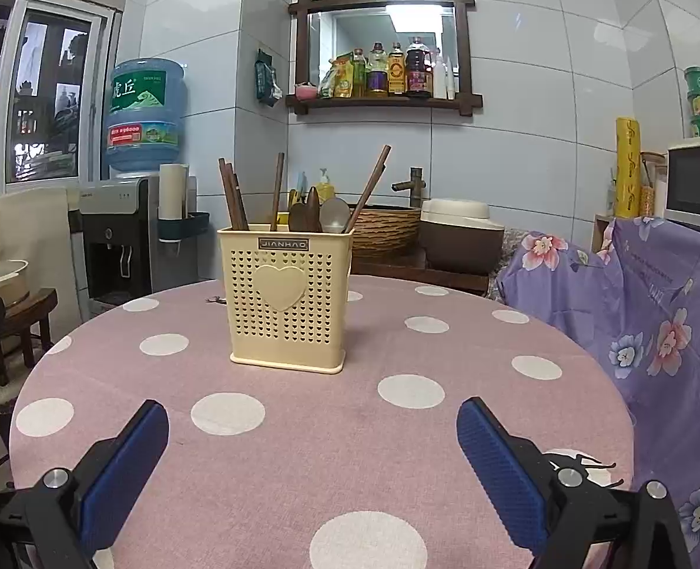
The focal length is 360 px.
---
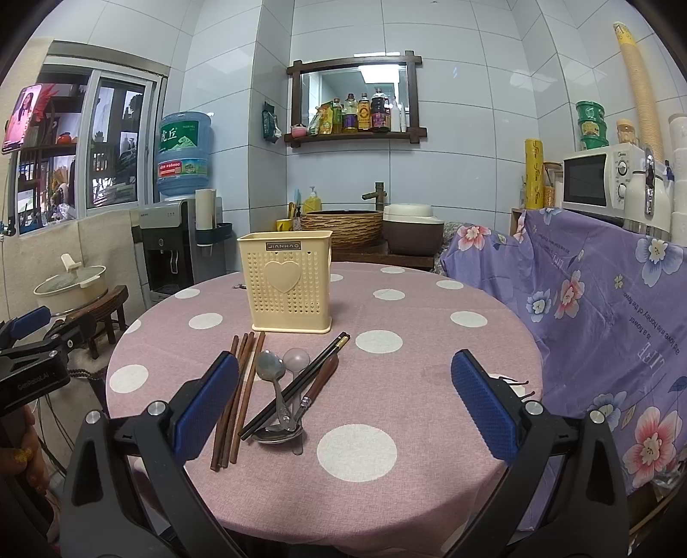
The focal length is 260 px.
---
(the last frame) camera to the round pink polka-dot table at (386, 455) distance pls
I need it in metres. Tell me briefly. It's 0.194 m away.
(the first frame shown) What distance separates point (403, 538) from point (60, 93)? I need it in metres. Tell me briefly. Somewhere around 1.517 m.
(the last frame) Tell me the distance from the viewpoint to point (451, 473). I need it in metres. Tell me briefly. Depth: 0.164 m.
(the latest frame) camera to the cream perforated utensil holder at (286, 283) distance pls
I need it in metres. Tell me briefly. It's 0.392 m away.
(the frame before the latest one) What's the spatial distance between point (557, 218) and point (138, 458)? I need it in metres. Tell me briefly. They're about 1.474 m apart.
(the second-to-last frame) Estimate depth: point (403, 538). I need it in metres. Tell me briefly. 0.184 m or so.
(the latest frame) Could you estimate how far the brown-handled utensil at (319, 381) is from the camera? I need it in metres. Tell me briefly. The brown-handled utensil at (319, 381) sits about 0.287 m away.
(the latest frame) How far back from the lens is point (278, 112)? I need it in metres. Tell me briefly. It's roughly 1.221 m from the lens.
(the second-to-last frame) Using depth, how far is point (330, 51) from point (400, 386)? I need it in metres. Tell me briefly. It's about 1.442 m.
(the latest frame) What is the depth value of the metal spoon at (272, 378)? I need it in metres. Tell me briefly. Its depth is about 0.295 m.
